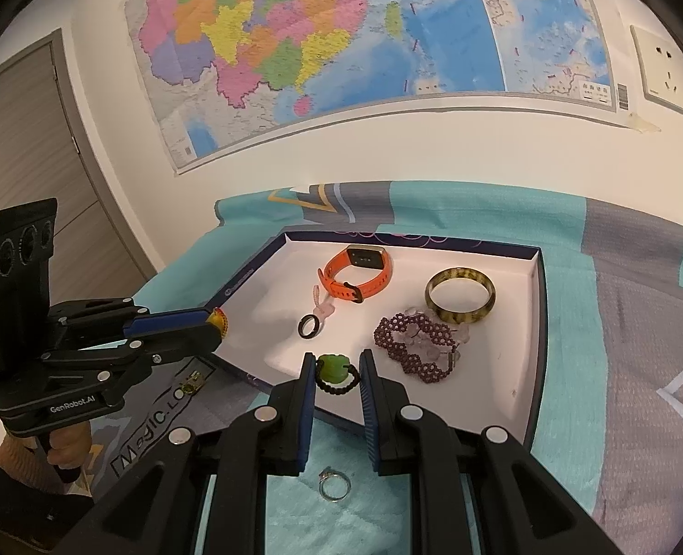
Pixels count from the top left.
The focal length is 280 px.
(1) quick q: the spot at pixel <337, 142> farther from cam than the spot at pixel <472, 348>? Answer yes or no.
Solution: yes
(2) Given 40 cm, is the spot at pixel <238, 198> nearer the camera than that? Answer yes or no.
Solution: no
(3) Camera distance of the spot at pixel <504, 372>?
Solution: In this image, the depth of the spot at pixel <504, 372> is roughly 16.0 cm.
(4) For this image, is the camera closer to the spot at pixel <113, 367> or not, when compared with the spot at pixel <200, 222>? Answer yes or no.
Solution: yes
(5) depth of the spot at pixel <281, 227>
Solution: The depth of the spot at pixel <281, 227> is 47.1 cm.
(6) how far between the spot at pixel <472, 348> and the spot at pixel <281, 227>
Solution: From the spot at pixel <472, 348> to the spot at pixel <281, 227> it is 37.5 cm.
